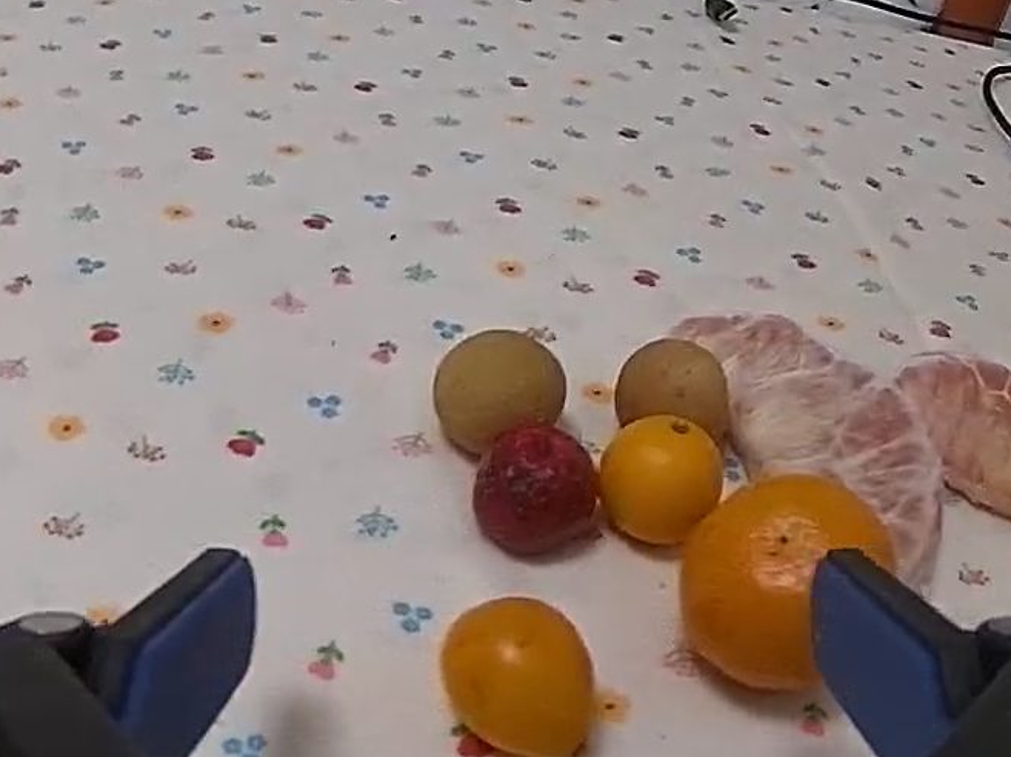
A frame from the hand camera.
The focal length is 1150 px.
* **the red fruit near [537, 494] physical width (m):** 0.023
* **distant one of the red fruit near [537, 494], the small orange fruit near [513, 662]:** red fruit
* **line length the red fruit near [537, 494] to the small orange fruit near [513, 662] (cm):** 4.2
